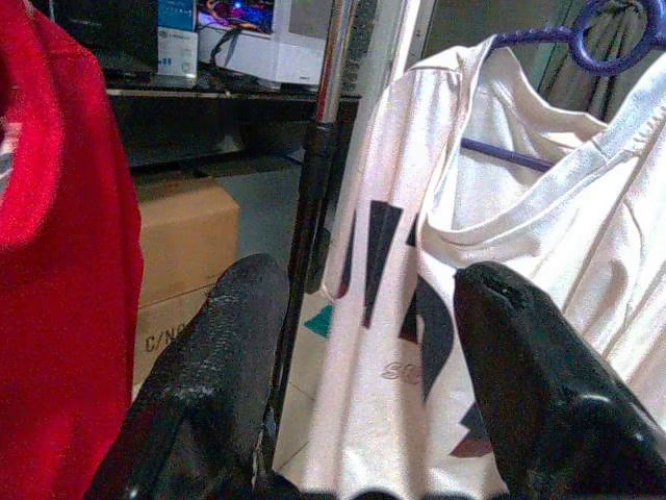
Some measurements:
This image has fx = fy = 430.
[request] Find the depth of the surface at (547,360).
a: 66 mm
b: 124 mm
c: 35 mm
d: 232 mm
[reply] a
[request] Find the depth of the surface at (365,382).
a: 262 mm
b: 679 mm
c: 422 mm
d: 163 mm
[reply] c
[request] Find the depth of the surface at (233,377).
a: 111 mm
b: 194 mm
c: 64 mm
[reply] c
